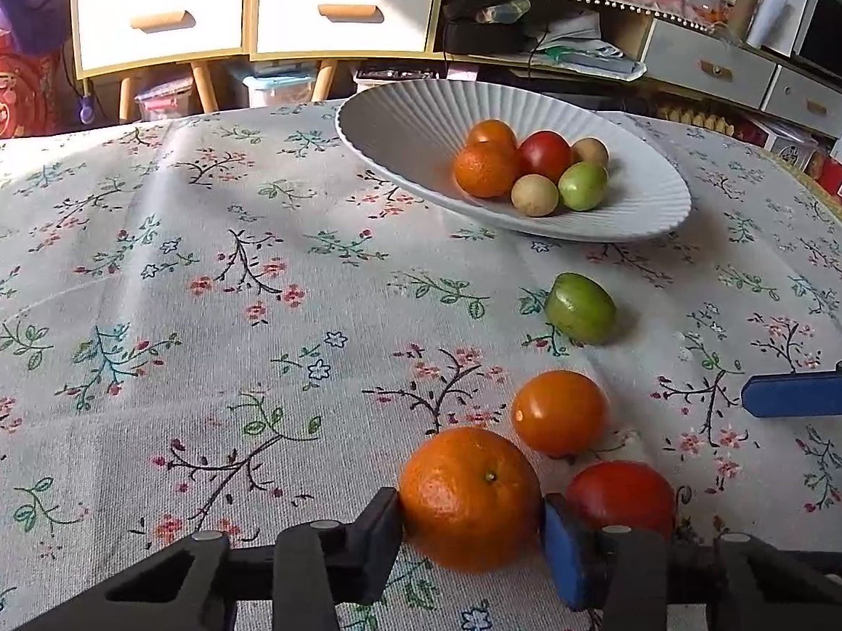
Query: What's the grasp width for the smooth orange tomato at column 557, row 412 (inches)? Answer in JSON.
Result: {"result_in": 1.4}
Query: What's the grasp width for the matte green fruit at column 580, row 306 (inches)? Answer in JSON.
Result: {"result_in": 1.3}
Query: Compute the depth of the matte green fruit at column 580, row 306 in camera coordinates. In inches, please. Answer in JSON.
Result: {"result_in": 8.9}
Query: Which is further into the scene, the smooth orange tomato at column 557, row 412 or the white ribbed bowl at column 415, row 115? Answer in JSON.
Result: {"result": "white ribbed bowl"}
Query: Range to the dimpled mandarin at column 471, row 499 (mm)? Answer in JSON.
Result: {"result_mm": 140}
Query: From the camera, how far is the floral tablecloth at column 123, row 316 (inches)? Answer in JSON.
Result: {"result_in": 7.9}
